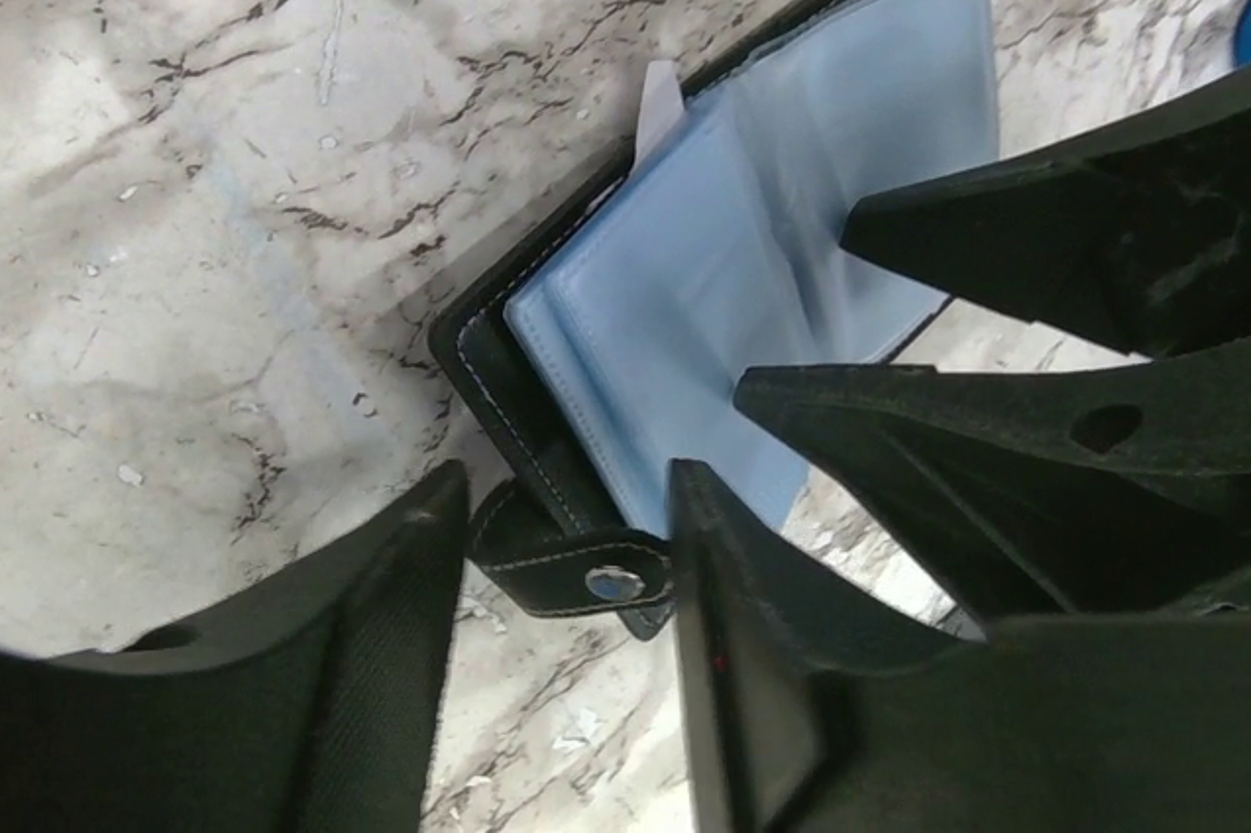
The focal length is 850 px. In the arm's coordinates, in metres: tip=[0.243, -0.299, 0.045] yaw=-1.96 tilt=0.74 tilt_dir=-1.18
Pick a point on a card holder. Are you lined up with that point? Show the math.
Card holder: at (546, 517)
Spot straight below the gripper: (508, 431)
Gap right in the picture ≈ 0.006 m
Gap up in the picture ≈ -0.021 m
Picture right, in the arm's axes = (cos(yaw), sin(yaw)) = (cos(-1.96), sin(-1.96)) = (-0.379, -0.925)
Picture up, in the arm's axes = (-sin(yaw), cos(yaw)) = (0.925, -0.379)
Move = gap right × picture right + gap up × picture up = 0.006 × (-0.379, -0.925) + (-0.021) × (0.925, -0.379) = (-0.022, 0.002) m
Target = tip + move = (0.243, -0.299) + (-0.022, 0.002) = (0.221, -0.297) m
Length of the move = √((-0.022)² + 0.002²) = 0.022 m
Lined up (within 0.02 m)? 0.022 ≥ 0.02, so no
